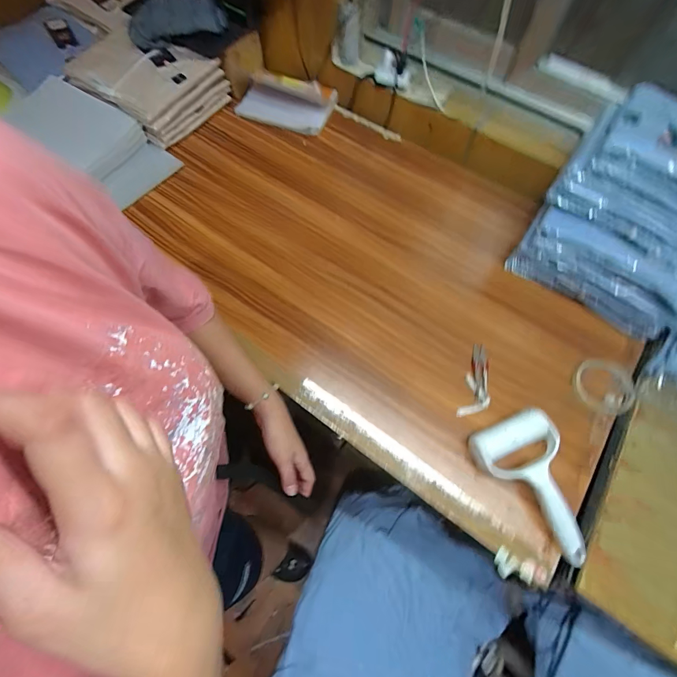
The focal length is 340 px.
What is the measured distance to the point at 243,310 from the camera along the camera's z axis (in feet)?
1.970

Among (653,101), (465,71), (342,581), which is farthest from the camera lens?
(342,581)

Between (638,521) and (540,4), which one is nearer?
(638,521)

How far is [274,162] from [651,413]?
823 mm

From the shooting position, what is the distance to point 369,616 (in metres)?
0.740

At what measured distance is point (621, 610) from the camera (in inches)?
16.81

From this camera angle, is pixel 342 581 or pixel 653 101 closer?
pixel 653 101

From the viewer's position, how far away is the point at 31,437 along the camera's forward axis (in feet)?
0.407

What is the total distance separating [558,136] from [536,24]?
7.40 inches

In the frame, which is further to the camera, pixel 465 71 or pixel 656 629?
pixel 465 71

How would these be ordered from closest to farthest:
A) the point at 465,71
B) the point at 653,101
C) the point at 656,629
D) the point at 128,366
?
the point at 128,366
the point at 656,629
the point at 653,101
the point at 465,71

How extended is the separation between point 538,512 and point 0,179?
2.023ft

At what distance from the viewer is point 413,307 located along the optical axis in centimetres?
61.3

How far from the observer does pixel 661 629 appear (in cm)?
41.6

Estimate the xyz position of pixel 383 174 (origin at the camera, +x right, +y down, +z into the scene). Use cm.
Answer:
(9.6, -35.0, 73.1)

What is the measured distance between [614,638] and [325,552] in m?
0.530

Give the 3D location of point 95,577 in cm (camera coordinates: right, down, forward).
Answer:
(-9.3, 9.1, 13.1)

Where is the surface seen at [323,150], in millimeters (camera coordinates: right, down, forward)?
(-34, -420, 764)

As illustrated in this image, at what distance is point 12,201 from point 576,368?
0.686 metres

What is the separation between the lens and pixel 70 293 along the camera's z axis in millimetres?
192

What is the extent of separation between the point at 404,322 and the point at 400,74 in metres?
0.545

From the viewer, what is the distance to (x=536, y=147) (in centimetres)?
68.1

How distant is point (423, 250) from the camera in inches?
26.50
